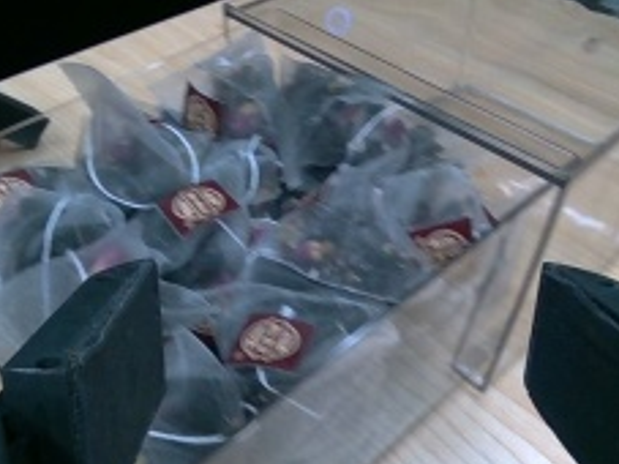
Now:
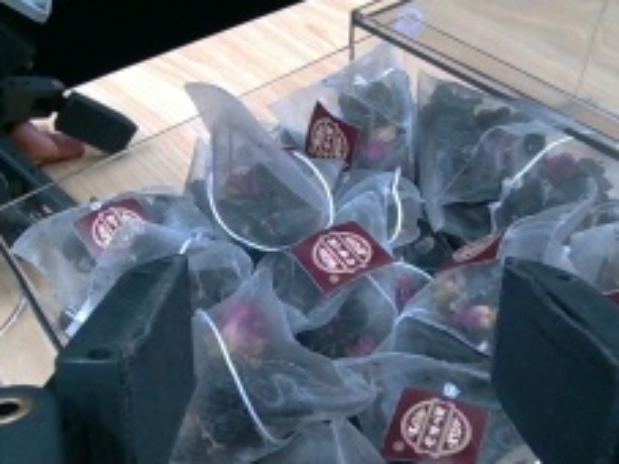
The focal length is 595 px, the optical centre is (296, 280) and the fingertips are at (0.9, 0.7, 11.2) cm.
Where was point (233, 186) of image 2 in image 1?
[109, 155]
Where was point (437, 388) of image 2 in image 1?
[275, 310]
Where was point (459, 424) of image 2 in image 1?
[290, 336]
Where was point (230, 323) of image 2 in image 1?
[97, 262]
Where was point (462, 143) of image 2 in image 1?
[310, 113]
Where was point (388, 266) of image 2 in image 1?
[236, 213]
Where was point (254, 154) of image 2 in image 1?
[130, 127]
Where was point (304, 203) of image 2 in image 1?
[171, 167]
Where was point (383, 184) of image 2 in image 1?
[240, 149]
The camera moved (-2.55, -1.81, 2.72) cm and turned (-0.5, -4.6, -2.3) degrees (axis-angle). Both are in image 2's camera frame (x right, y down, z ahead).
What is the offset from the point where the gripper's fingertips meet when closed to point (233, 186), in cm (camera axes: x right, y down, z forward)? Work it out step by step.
In image 1: (109, 155)
Lens distortion: small
Without the rotation = (109, 155) rotated by (0.5, 4.6, 2.3) degrees = (165, 146)
Disparity in x = 165 - 233 = -68 px
Pixels from centre = 165 - 296 = -131 px
Depth = (focal length * move right - pixels from centre * move ahead) / disparity = (595 * (-2.55) - (-131) * 2.72) / (-68) = (-1517.25 - (-356.32)) / (-68) = -1160.93 / (-68) = 17.1 cm
Right of the camera = (x - centre x) * depth / focal length = (233 - 296) * 17.1 / 595 = -1.8 cm
Down from the camera = (y - centre y) * depth / focal length = (186 - 280) * 17.1 / 595 = -2.7 cm
From the fingertips = (right, down, depth) - fingertips = (-1.8, -2.7, 17.1) - (0.9, 0.7, 11.2) = (-2.7, -3.4, 5.9) cm
Would closing now pinch that exact spot? no
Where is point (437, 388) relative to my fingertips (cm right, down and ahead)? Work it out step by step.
In image 1: (275, 310)
Lens distortion: small
Without the rotation = (275, 310) rotated by (0.5, 4.6, 2.3) degrees = (322, 305)
Disparity in x = 322 - 437 = -115 px
Pixels from centre = 322 - 296 = 26 px
Depth = (focal length * move right - pixels from centre * move ahead) / disparity = (595 * (-2.55) - 26 * 2.72) / (-115) = (-1517.25 - 70.72) / (-115) = -1587.97 / (-115) = 13.8 cm
Right of the camera = (x - centre x) * depth / focal length = (437 - 296) * 13.8 / 595 = 3.3 cm
Down from the camera = (y - centre y) * depth / focal length = (388 - 280) * 13.8 / 595 = 2.5 cm
From the fingertips = (right, down, depth) - fingertips = (3.3, 2.5, 13.8) - (0.9, 0.7, 11.2) = (2.4, 1.8, 2.6) cm
Would closing now pinch that exact spot? no
